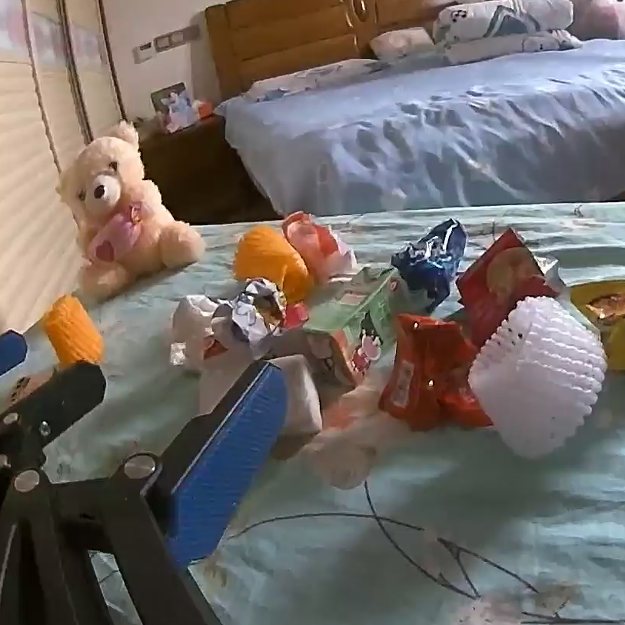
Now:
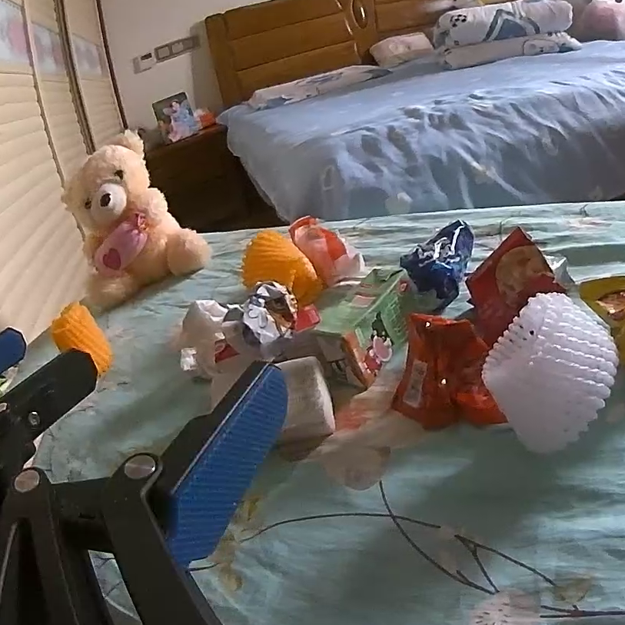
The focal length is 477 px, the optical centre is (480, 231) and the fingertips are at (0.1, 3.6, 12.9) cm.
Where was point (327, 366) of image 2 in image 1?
[316, 364]
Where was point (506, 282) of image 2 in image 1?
[497, 283]
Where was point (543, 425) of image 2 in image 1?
[529, 430]
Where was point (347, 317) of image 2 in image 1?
[336, 316]
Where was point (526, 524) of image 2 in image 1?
[511, 529]
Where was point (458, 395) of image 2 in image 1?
[445, 397]
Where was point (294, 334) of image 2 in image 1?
[283, 331]
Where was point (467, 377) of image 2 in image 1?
[454, 378]
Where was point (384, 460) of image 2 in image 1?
[370, 461]
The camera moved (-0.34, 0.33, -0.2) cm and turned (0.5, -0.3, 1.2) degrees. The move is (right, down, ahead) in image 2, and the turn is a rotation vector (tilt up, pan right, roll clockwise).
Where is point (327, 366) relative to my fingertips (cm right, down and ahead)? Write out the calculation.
In image 1: (316, 364)
Lens distortion: too large to triangulate
Depth ≈ 28.4 cm
Right of the camera ≈ -9.7 cm
Down from the camera ≈ 8.6 cm
Offset = (right, down, depth) − fingertips = (-9.7, 8.6, 28.4) − (0.1, 3.6, 12.9) = (-9.8, 5.0, 15.5) cm
Is that point where the fingertips would close? no
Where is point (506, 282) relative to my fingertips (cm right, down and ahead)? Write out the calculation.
In image 1: (497, 283)
Lens distortion: small
With the camera's turn undone = (497, 283) rotated by (-0.5, 0.3, -1.2) degrees = (501, 287)
Disparity in x = 501 − 506 = -5 px, too small to triangulate
Depth ≈ 32.5 cm
Right of the camera = (x − centre x) × depth ÷ focal length = (506 − 480) × 32.5 ÷ 477 = 1.8 cm
Down from the camera = (y − centre y) × depth ÷ focal length = (282 − 231) × 32.5 ÷ 477 = 3.5 cm
Offset = (right, down, depth) − fingertips = (1.8, 3.5, 32.5) − (0.1, 3.6, 12.9) = (1.7, -0.1, 19.6) cm
Is that point where the fingertips would close? no
